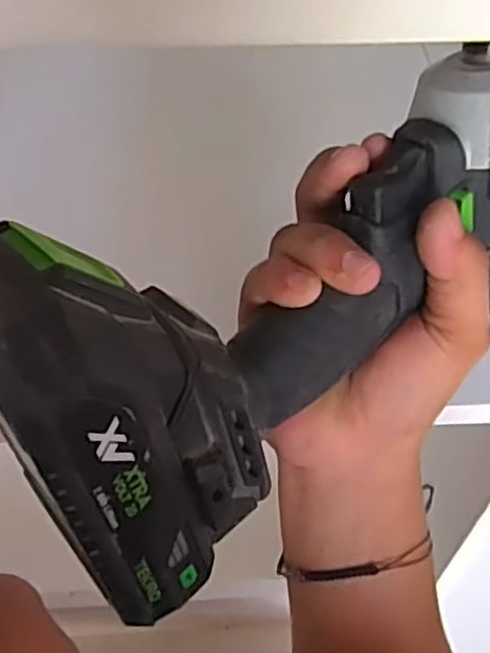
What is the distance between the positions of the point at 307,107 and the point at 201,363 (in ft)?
1.343

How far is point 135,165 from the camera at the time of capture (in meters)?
0.578

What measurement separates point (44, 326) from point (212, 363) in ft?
0.195

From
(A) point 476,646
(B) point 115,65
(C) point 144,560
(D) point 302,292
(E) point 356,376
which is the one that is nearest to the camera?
(C) point 144,560

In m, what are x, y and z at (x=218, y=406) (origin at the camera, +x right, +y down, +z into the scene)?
(-0.008, 0.024, 0.213)

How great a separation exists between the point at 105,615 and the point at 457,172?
27.15 inches

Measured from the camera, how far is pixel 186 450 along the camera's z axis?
208 mm

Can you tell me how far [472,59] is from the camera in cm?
26.5

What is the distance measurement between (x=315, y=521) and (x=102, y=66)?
390 mm

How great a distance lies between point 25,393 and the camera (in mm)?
162

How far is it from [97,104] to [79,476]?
427 millimetres

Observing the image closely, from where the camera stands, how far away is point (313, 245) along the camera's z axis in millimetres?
251

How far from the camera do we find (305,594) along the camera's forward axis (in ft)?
1.037

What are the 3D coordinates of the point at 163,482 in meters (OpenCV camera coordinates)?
(-0.023, 0.044, 0.199)

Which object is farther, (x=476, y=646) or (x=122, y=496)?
(x=476, y=646)

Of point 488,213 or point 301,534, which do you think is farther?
point 301,534

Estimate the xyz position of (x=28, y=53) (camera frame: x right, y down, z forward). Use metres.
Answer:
(-0.151, -0.190, 0.507)

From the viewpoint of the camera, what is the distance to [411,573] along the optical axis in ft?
1.008

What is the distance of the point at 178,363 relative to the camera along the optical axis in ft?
0.656

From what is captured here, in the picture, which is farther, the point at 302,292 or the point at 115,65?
the point at 115,65

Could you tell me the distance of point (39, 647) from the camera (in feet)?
2.119

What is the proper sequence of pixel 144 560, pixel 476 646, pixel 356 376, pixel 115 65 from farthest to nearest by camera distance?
pixel 476 646 > pixel 115 65 > pixel 356 376 > pixel 144 560

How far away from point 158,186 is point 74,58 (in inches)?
4.52
